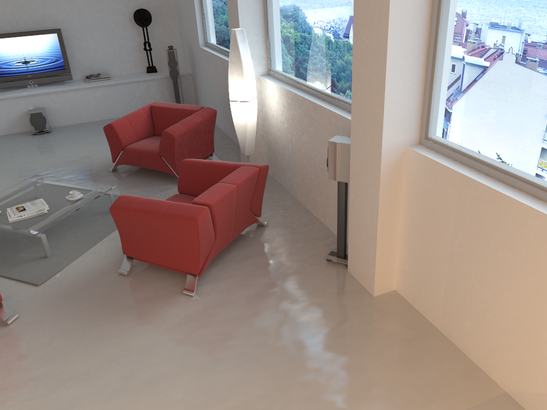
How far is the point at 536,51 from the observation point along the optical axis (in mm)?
2303

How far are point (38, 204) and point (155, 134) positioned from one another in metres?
2.09

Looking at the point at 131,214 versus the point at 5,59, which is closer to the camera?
the point at 131,214

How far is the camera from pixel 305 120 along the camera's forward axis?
4646mm

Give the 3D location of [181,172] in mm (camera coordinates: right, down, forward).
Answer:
(-899, -322, 4649)

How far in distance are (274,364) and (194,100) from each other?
6919mm

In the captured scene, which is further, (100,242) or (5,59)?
(5,59)

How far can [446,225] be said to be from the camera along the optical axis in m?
3.01

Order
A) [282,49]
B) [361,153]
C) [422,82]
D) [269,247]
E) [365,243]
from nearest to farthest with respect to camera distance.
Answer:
[422,82]
[361,153]
[365,243]
[269,247]
[282,49]

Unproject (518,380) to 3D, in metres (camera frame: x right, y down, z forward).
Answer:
(1.41, 1.01, 2.71)

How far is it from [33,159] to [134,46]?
10.5 feet

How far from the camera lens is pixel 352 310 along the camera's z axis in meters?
3.56

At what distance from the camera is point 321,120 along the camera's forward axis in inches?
170

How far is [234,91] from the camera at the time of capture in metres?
5.09

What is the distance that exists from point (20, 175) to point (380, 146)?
5236mm

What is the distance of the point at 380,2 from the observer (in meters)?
2.82

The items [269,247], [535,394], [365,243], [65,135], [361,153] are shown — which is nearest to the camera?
[535,394]

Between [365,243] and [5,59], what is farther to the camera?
[5,59]

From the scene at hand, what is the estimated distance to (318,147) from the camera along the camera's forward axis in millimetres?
4506

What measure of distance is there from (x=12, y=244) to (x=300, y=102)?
319 centimetres

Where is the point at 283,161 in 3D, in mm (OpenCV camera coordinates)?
(119, -499, 5425)

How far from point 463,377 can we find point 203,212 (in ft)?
6.84

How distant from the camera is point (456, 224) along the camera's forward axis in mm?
2920
